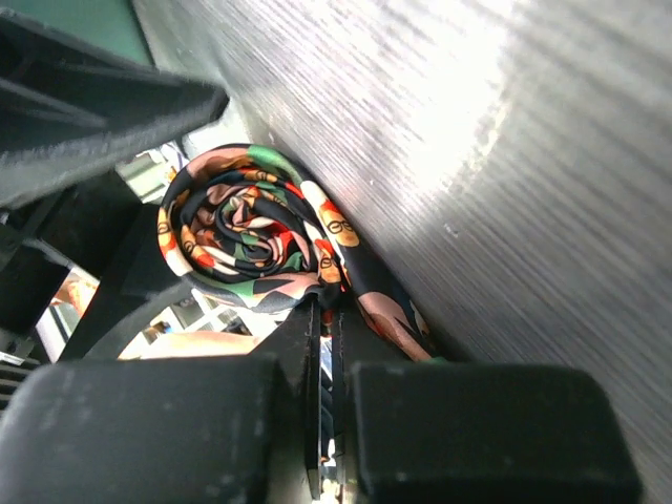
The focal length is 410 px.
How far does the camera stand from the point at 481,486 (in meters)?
0.03

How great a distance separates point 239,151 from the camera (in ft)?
0.43

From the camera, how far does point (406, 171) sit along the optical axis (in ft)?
0.24

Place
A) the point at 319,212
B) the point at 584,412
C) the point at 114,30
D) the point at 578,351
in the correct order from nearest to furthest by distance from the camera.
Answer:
the point at 584,412 < the point at 578,351 < the point at 319,212 < the point at 114,30

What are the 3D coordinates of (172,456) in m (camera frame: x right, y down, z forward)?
(-0.012, 0.015, 0.031)

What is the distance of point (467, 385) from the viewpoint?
0.03 m

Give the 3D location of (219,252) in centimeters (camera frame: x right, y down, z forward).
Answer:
(-3.7, 0.0, 13.0)

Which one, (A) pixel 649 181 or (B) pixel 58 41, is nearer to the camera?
(A) pixel 649 181

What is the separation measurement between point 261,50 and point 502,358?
0.09 m

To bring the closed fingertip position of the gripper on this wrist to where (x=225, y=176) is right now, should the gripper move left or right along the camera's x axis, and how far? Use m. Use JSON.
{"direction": "left", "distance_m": 0.034}

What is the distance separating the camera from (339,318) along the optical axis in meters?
0.12

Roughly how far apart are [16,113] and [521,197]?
149mm

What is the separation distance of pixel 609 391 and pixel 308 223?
0.10m

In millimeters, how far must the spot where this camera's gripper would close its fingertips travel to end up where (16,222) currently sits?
130

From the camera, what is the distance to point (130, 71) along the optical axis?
13.4 centimetres

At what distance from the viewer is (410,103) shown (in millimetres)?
60

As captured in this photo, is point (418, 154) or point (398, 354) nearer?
point (418, 154)

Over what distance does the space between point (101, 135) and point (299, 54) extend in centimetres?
7.6

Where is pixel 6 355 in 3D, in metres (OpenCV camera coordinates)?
(-0.140, 0.044, 0.172)

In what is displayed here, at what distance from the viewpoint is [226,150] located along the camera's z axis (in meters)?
0.13

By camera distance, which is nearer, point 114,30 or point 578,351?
point 578,351

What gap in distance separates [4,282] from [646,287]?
22.0 centimetres

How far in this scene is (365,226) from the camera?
0.355 feet

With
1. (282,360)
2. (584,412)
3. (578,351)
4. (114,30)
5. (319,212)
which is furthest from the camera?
(114,30)

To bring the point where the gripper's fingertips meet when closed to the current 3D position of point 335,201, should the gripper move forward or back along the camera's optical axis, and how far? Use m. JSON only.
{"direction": "back", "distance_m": 0.032}

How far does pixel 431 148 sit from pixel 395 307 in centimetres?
5.4

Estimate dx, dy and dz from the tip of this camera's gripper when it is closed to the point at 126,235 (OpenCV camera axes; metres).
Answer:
(-0.107, -0.026, 0.064)
